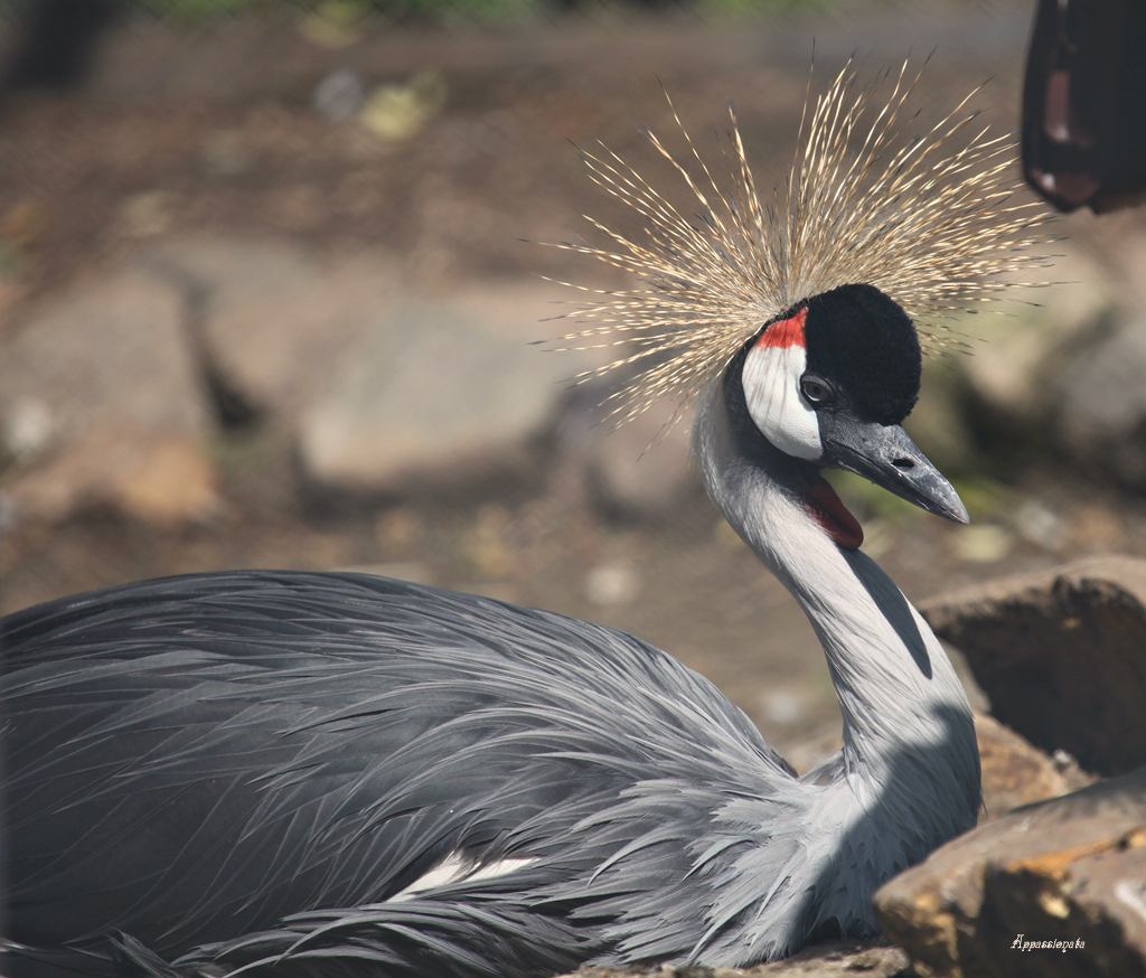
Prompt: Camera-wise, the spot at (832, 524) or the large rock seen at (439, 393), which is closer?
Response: spot at (832, 524)

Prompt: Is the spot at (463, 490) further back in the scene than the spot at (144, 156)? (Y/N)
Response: N.

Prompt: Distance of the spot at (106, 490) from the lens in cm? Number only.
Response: 117.1

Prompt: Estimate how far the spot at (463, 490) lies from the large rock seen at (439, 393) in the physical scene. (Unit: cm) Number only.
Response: 6.6

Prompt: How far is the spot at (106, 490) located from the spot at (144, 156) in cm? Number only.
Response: 37.9

